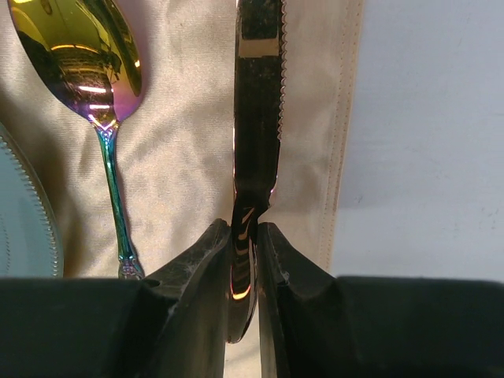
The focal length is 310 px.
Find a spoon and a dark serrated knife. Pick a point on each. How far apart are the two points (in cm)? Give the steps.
Spoon: pixel (77, 42), depth ≈ 10.4 cm
Dark serrated knife: pixel (260, 17), depth ≈ 10.3 cm
Difference in the image plane ≈ 6.3 cm
Depth difference = 10.4 − 10.3 = 0.1 cm
Total distance = √(difference in the image plane² + depth difference²) = √(6.3² + 0.1²) = 6.3 cm
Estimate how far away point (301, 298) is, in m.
0.041
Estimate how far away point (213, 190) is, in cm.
15.9
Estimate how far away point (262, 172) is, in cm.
12.8
